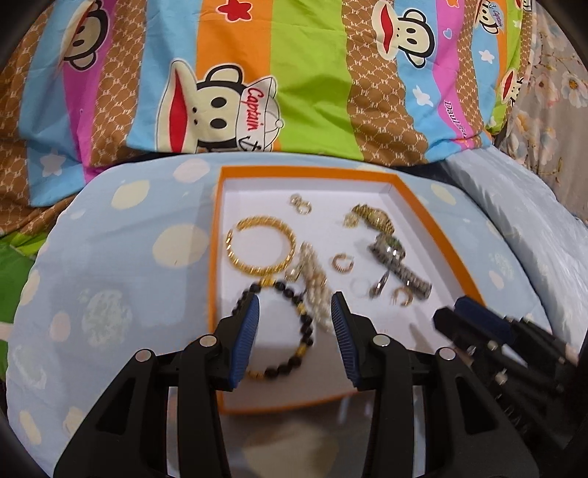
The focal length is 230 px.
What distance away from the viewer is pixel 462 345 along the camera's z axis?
96 mm

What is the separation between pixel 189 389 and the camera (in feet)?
0.166

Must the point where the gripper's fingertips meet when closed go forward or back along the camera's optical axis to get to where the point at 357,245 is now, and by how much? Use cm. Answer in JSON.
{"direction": "forward", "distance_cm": 7.3}

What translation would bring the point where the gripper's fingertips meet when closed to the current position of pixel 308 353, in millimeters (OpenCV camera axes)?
(10, 39, 2)

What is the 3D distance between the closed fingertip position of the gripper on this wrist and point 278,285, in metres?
0.032

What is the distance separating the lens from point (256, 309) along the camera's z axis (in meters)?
0.111

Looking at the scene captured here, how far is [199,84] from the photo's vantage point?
0.267 m

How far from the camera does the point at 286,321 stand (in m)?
0.146

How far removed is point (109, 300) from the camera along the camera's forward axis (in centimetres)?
12.9

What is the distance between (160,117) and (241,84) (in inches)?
5.79

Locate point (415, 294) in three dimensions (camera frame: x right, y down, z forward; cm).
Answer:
(10.7, 4.9, 17.4)

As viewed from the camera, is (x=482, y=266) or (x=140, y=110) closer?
(x=482, y=266)

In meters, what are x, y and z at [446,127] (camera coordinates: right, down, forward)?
(0.359, -0.261, 0.395)

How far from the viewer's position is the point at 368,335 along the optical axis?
0.082m

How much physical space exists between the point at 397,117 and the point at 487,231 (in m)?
0.278

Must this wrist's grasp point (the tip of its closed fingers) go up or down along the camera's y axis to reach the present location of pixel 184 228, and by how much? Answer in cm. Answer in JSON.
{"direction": "up", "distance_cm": 4.4}

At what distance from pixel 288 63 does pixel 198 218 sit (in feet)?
1.031

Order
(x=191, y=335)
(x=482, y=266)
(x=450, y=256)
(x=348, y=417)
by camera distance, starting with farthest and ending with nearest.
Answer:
(x=482, y=266), (x=450, y=256), (x=191, y=335), (x=348, y=417)

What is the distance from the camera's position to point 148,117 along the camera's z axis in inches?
11.10

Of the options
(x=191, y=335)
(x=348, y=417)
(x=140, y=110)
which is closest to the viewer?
(x=348, y=417)

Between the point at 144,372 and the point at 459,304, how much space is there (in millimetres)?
182

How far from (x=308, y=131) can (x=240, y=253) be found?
28.4 centimetres

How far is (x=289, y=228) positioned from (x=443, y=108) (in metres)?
0.558

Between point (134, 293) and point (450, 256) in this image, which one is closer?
point (134, 293)

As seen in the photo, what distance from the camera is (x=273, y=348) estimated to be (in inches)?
5.19

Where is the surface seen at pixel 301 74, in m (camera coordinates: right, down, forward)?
(0.013, -0.284, 0.316)

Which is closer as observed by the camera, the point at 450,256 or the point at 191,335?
the point at 191,335
